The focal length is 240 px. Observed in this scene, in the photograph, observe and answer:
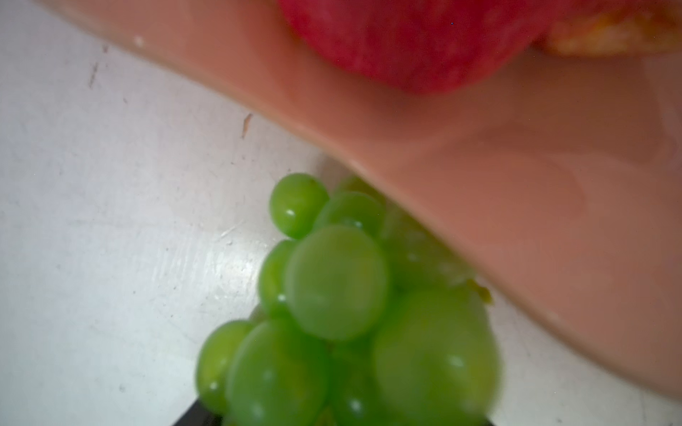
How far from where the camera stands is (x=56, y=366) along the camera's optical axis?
0.113 metres

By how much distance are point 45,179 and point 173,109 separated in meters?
0.071

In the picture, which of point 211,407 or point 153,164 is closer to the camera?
point 211,407

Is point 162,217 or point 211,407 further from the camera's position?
point 162,217

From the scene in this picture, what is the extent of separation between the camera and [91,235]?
0.104 metres

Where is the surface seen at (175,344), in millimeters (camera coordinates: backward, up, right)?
(-107, -57, -76)

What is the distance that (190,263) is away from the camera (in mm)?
103

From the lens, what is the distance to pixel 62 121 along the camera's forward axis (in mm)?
99

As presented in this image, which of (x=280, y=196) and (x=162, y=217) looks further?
(x=162, y=217)

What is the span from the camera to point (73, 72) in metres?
0.096

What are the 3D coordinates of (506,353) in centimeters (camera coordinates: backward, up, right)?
(-10.0, -5.3, 6.6)

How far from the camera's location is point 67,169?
0.332ft

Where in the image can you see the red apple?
(406, 35)

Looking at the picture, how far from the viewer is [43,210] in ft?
0.341

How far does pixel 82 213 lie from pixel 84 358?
0.068 metres

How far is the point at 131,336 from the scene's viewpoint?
0.108 metres

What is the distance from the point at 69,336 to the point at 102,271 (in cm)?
3.9
